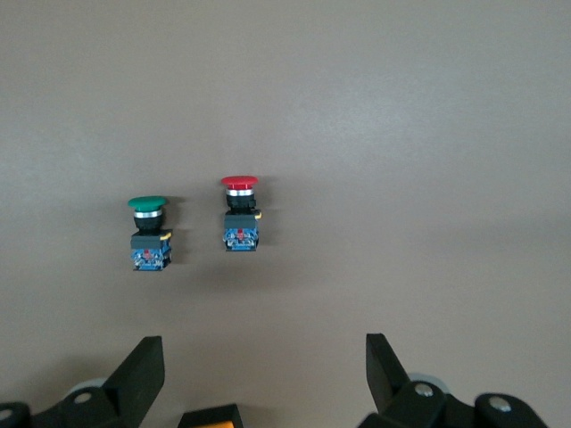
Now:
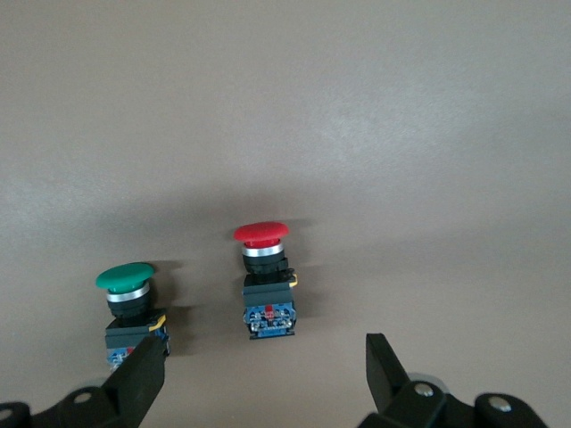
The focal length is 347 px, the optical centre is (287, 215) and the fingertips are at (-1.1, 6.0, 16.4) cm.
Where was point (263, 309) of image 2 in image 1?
[236, 231]
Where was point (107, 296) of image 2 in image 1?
[134, 213]
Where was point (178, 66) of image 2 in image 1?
[194, 61]
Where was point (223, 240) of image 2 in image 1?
[214, 185]
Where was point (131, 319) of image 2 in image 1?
[148, 231]
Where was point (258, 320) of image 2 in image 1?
[232, 238]
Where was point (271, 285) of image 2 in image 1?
[243, 216]
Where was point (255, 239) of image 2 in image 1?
[235, 183]
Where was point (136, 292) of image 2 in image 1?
[153, 212]
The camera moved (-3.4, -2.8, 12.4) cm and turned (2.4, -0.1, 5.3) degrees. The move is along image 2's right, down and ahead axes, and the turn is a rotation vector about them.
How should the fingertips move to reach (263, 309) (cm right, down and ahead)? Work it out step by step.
Match in image 1: (236, 231)
Lens distortion: small
With the camera's turn undone = (236, 231) rotated by (-2.4, 0.1, -5.3) degrees = (239, 250)
Disparity in y = 250 - 309 = -59 px
Pixels from centre = 250 - 215 = 35 px
Depth = (focal length * move down - pixels from centre * move ahead) / disparity = (347 * (-2.8) - 35 * 12.4) / (-59) = (-971.6 - 434) / (-59) = -1405.6 / (-59) = 23.8 cm
Right of the camera = (x - centre x) * depth / focal length = (263 - 287) * 23.8 / 347 = -1.6 cm
Down from the camera = (y - centre y) * depth / focal length = (309 - 215) * 23.8 / 347 = 6.4 cm
Offset = (right, down, depth) - fingertips = (-1.6, 6.4, 23.8) - (-1.1, 6.0, 16.4) = (-0.5, 0.4, 7.4) cm
Between the fingers? no
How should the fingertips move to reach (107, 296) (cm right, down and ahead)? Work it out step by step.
Match in image 1: (134, 213)
Lens distortion: small
With the camera's turn undone = (134, 213) rotated by (-2.4, 0.1, -5.3) degrees = (136, 242)
Disparity in y = 242 - 296 = -54 px
Pixels from centre = 242 - 215 = 27 px
Depth = (focal length * move down - pixels from centre * move ahead) / disparity = (347 * (-2.8) - 27 * 12.4) / (-54) = (-971.6 - 334.8) / (-54) = -1306.4 / (-54) = 24.2 cm
Right of the camera ≈ -12.7 cm
Down from the camera ≈ 5.7 cm
Offset = (right, down, depth) - fingertips = (-12.7, 5.7, 24.2) - (-1.1, 6.0, 16.4) = (-11.6, -0.3, 7.8) cm
Between the fingers? no
